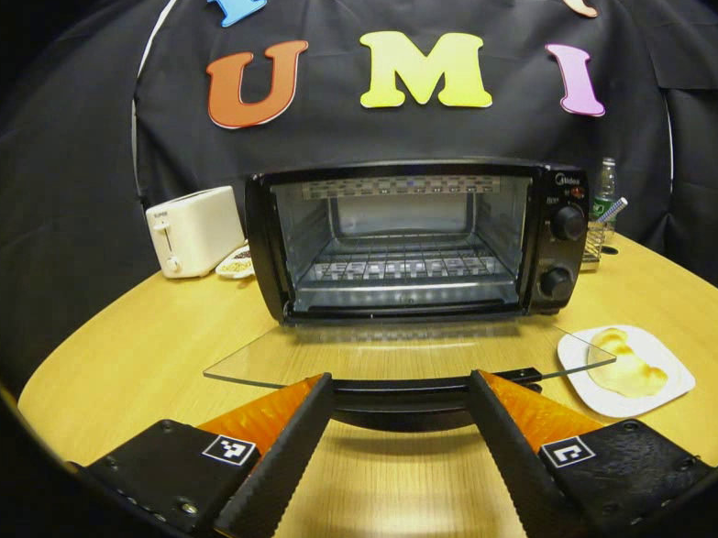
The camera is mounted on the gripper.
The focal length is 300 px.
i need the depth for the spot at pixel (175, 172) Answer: 25.5 in
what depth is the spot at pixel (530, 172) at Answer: 8.1 in
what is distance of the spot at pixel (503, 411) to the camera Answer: 3.7 in
